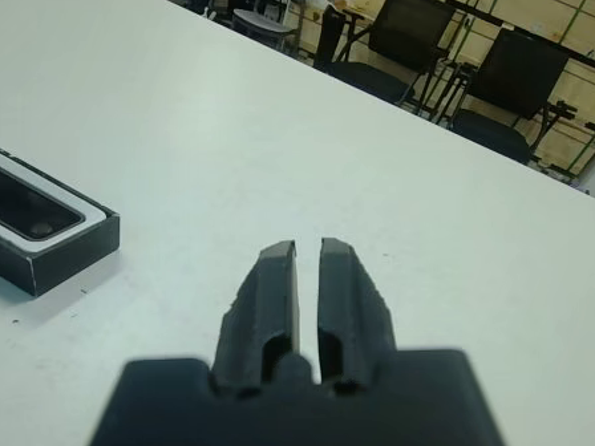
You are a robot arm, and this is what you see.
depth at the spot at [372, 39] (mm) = 3349
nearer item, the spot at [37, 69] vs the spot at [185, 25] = spot at [37, 69]
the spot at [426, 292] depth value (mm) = 262
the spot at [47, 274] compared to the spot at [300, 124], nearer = spot at [47, 274]
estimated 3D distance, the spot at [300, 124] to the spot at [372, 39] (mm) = 3262
